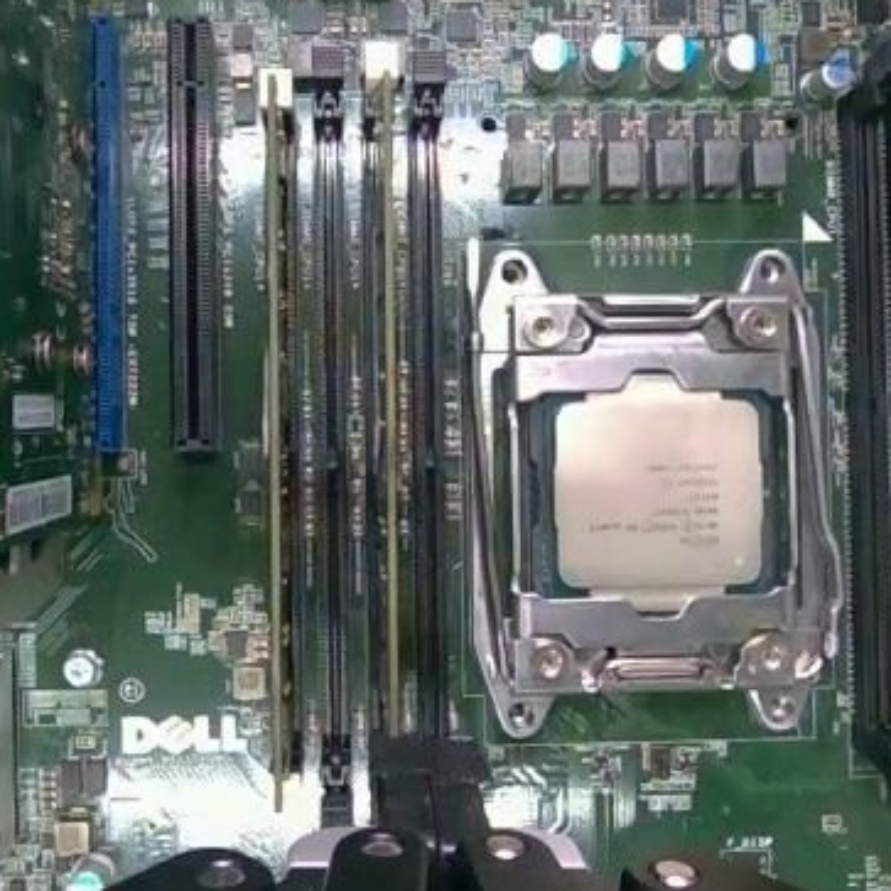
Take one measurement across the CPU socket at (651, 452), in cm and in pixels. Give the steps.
True size ~ 8.2 cm
Endpoints: (649, 295), (656, 687)
Size in the image = sqrt((656 - 649)**2 + (687 - 295)**2) = 392 px
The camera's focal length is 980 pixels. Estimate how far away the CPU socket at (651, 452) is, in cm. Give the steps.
Depth = focal length * true size / size in the image = 980 * 8.2 / 392 = 20.5 cm
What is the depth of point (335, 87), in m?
0.19
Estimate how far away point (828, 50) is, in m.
0.21
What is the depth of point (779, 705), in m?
0.21
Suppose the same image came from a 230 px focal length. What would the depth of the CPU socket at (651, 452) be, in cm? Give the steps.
Depth = focal length * true size / size in the image = 230 * 8.2 / 392 = 4.8 cm
